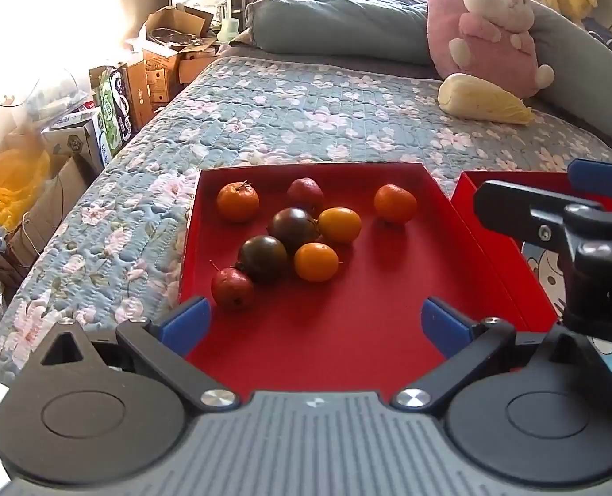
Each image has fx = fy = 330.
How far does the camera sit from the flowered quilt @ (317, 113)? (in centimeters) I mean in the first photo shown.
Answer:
47.3 centimeters
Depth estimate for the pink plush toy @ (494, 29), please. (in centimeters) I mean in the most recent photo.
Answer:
51.0 centimeters
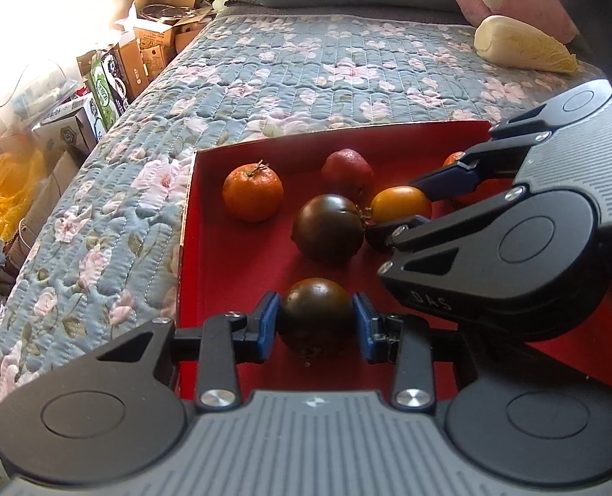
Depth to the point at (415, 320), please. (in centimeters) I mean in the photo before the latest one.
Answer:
24.0 centimeters
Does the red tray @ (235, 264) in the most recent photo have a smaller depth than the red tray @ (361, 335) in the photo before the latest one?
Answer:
yes
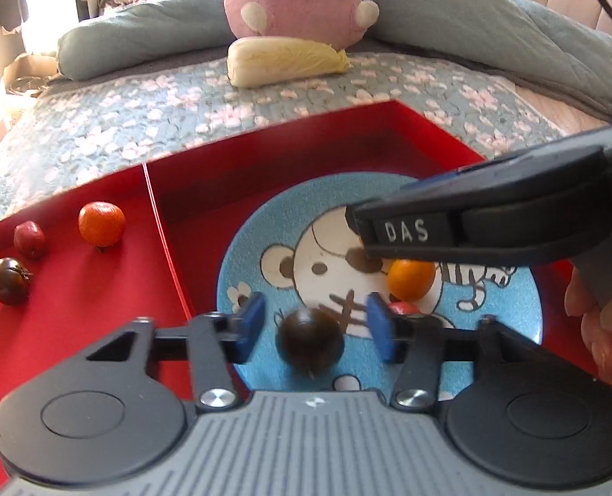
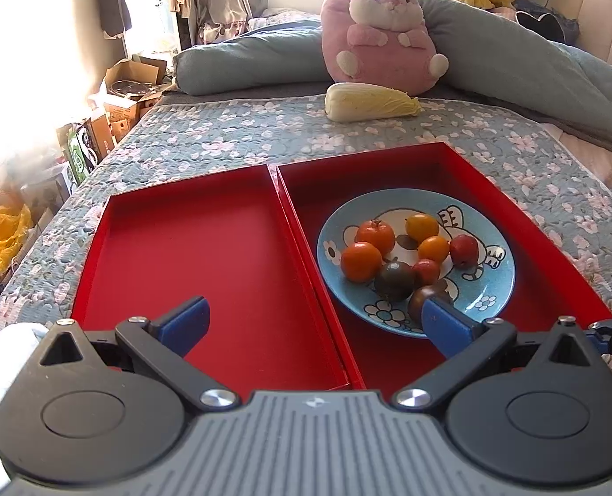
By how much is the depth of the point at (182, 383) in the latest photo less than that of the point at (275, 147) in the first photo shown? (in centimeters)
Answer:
33.2 centimeters
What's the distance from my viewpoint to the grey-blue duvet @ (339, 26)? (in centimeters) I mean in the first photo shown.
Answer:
64.4 centimeters
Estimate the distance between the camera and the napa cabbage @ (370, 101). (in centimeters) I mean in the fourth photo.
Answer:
60.0 centimeters
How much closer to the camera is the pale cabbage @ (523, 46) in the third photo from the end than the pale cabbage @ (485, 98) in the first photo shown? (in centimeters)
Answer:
13.5 centimeters
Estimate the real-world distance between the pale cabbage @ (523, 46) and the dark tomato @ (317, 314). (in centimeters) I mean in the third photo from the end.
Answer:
49.8 centimeters
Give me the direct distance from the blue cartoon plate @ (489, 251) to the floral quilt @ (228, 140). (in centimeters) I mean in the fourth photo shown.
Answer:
48.7 centimeters
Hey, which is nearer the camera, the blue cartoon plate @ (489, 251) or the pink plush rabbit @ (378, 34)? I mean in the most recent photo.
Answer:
the blue cartoon plate
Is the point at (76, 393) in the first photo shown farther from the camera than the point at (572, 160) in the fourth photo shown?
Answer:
no
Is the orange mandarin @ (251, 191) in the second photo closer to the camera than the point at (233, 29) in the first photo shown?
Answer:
yes
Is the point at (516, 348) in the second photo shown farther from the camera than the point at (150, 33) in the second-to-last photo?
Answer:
no
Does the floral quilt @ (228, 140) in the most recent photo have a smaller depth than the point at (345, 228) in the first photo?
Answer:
no
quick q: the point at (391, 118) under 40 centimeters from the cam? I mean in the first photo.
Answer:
no
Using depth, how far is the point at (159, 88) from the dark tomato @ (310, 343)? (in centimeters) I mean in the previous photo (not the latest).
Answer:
54.3 centimeters
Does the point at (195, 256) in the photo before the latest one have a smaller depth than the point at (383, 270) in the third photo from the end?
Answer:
no
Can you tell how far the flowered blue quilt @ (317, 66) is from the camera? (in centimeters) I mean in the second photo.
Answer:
36.1 centimeters
